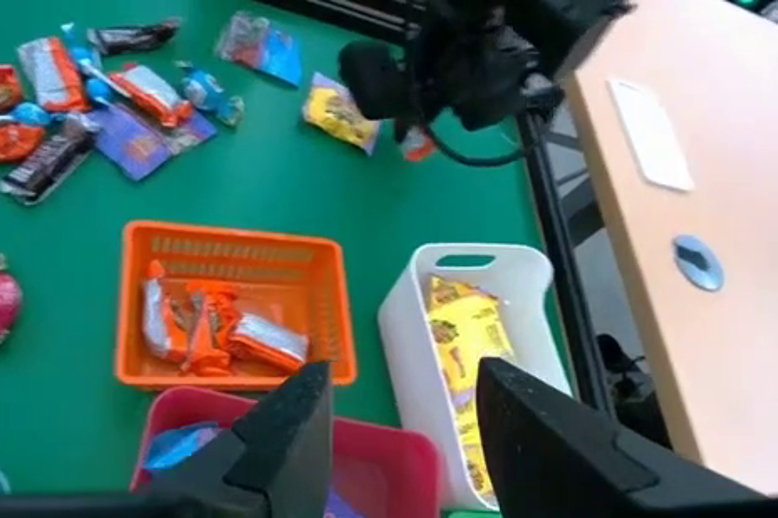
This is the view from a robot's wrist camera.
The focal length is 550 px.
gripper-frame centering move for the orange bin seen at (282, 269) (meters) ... 0.06 to the left and 0.07 down
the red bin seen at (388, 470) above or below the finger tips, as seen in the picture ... below
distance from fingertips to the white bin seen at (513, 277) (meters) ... 0.38
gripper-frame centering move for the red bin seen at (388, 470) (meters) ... 0.02 to the right and 0.20 down
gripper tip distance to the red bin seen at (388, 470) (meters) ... 0.31
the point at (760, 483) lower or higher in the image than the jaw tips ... lower
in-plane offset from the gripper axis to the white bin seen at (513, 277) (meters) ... 0.13 to the right and 0.09 down
